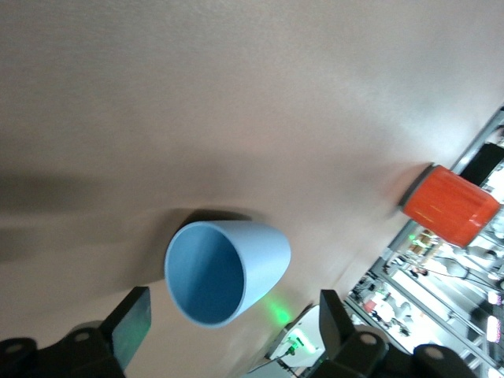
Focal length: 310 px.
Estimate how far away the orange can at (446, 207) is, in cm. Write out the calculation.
Real size ≈ 15.0 cm
Opposite edges: (431, 231), (464, 179)
Size in pixels = √((464 − 431)² + (231 − 179)²) = 62 px
Depth = focal length × real size / size in pixels = 310 × 15.0 / 62 = 75.0 cm
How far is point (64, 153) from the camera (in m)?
0.139
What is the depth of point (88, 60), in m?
0.124
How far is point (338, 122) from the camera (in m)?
0.313
